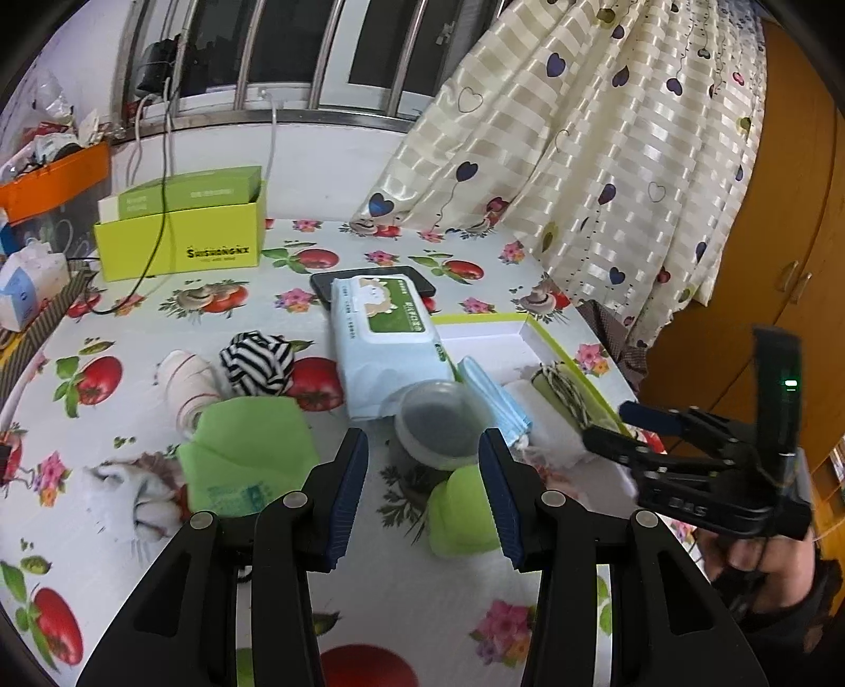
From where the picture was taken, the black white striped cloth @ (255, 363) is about 9 in away.
